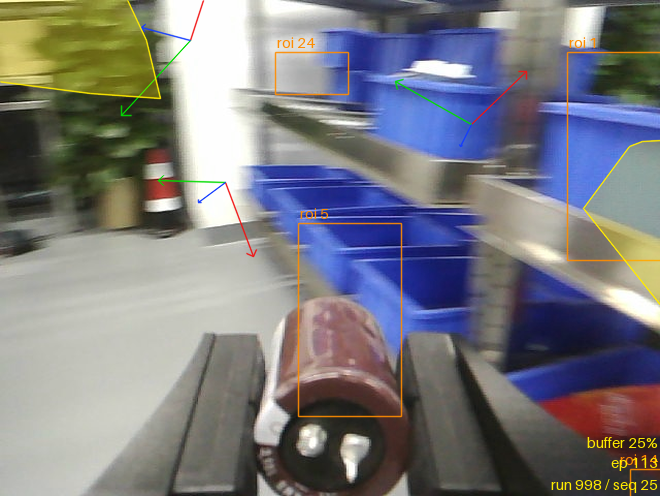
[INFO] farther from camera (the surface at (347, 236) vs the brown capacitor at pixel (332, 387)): The surface at (347, 236)
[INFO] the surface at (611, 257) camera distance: 70.1 cm
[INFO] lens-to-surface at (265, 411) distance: 8.7 cm
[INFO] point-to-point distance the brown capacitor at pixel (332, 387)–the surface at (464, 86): 104.9 cm
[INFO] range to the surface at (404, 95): 124.3 cm
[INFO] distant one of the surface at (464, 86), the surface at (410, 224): The surface at (410, 224)
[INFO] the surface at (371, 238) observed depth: 199.3 cm
